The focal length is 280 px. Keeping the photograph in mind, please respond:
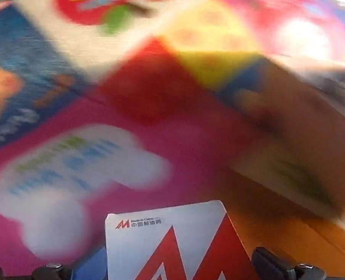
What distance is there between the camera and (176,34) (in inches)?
13.25

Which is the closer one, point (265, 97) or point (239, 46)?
point (265, 97)

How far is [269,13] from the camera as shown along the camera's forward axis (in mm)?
361

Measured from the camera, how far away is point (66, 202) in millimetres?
205

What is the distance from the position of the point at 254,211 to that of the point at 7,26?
1.218 feet

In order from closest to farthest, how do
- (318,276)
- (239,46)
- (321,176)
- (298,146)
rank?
(318,276)
(321,176)
(298,146)
(239,46)

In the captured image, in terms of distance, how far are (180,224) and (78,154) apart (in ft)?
0.493

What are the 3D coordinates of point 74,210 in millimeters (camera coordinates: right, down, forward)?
(-73, 51, 198)

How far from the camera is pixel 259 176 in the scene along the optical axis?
234 millimetres

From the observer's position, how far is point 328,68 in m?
0.320

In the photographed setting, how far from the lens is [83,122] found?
310 millimetres

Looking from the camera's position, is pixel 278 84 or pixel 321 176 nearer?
pixel 321 176

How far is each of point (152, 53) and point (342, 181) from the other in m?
0.250

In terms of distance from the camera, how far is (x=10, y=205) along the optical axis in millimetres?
199

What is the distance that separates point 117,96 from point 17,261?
8.77 inches

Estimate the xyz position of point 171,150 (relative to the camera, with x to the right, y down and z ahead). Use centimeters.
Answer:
(-0.1, 1.0, 26.4)

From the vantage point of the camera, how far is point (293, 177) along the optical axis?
0.230m
